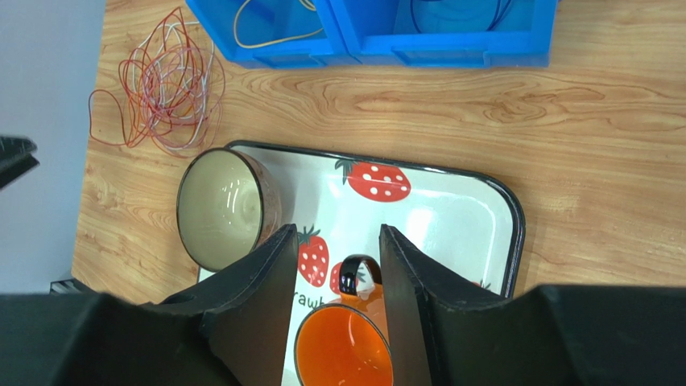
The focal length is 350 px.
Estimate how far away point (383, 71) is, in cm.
34.3
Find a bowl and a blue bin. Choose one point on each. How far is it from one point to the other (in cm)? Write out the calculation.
Bowl: pixel (229, 199), depth ≈ 41.0 cm
Blue bin: pixel (453, 43), depth ≈ 25.3 cm
Offset across the image ≈ 24.4 cm
Depth offset = 41.0 - 25.3 = 15.7 cm
Total distance = √(offset across the image² + depth offset²) = √(24.4² + 15.7²) = 29.0 cm
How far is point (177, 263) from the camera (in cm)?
49.6
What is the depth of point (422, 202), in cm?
31.4
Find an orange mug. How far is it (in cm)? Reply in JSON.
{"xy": [341, 338], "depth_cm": 32.0}
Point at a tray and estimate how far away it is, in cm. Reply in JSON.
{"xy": [451, 207], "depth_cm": 29.9}
